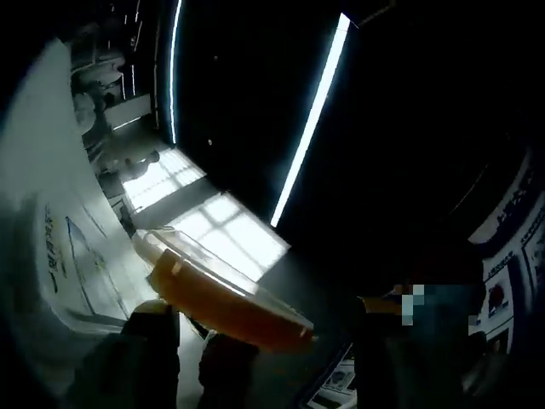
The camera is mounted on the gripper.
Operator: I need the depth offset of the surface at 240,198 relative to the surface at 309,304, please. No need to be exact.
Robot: 4 ft
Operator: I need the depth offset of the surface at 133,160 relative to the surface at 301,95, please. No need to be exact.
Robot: 6 ft
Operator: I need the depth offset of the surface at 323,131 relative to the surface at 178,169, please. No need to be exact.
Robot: -6 ft
